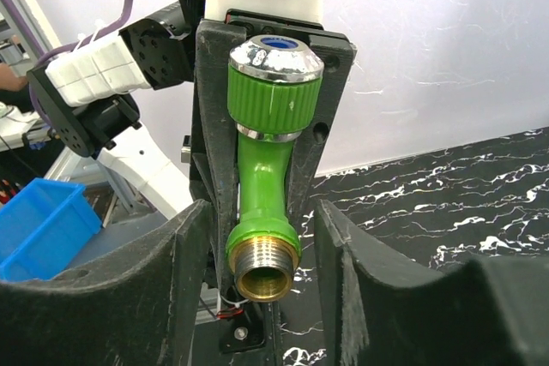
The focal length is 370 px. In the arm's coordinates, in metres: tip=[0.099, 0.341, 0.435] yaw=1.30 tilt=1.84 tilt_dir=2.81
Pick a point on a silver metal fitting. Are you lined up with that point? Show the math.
Silver metal fitting: pixel (274, 57)
Spot straight below the gripper: (259, 208)
Error right in the image ≈ 0.017 m
Error up in the image ≈ 0.021 m
Image right, in the arm's axes = (cos(yaw), sin(yaw)) = (cos(1.30), sin(1.30)) = (0.267, 0.964)
Image up, in the arm's axes = (-sin(yaw), cos(yaw)) = (-0.964, 0.267)
Move = error right × image right + error up × image up = 0.017 × (0.267, 0.964) + 0.021 × (-0.964, 0.267) = (-0.016, 0.022) m
New position = tip + move = (0.099, 0.341) + (-0.016, 0.022) = (0.083, 0.363) m
Distance to move = √((-0.016)² + 0.022²) = 0.027 m
Lined up (within 0.02 m)? 0.027 ≥ 0.02, so no
